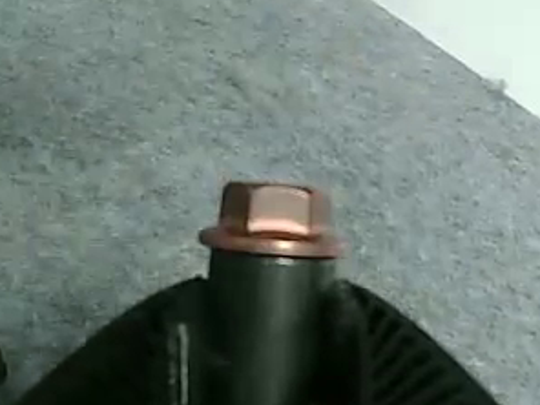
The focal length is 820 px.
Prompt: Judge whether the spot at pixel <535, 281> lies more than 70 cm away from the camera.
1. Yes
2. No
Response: 2

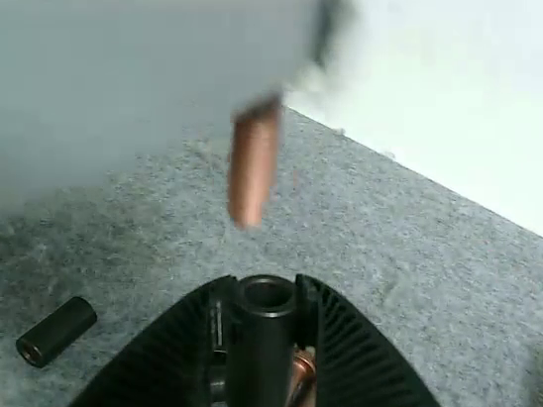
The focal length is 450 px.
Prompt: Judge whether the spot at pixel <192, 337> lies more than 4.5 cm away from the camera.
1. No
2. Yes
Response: 2

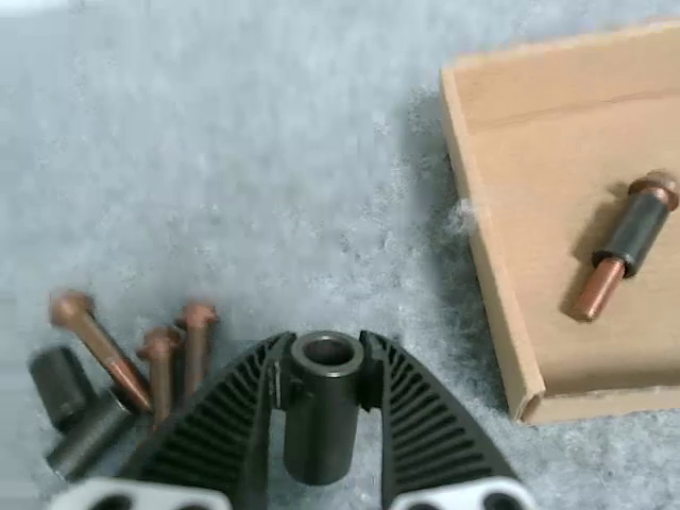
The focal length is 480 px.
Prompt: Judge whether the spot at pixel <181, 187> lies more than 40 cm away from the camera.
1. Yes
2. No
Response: 2

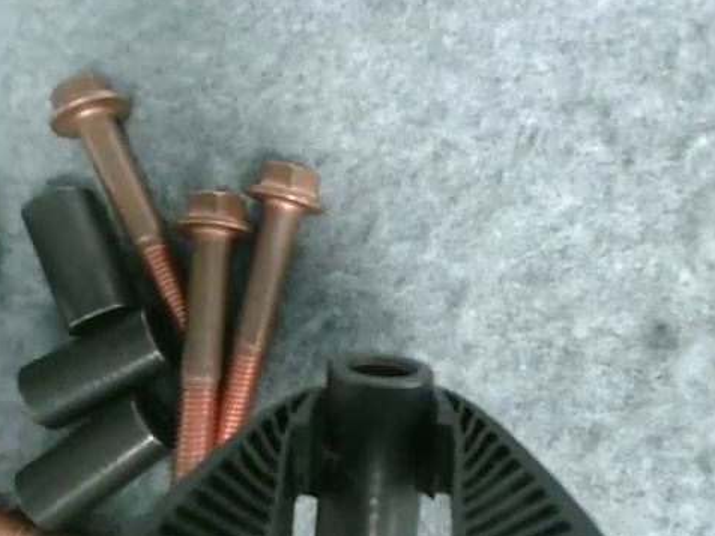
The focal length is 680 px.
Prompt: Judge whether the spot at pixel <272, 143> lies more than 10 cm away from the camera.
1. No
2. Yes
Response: 2

